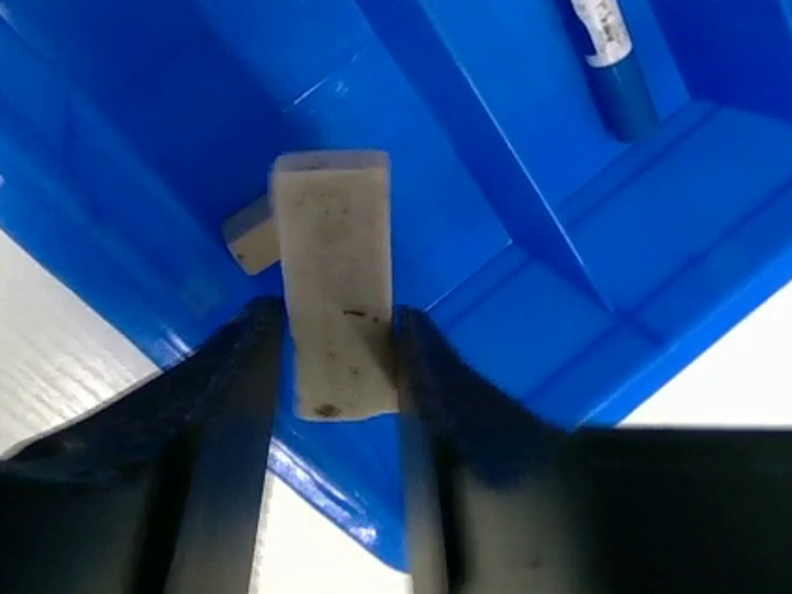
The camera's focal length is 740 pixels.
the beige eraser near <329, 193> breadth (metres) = 0.019
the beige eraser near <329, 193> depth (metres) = 0.124
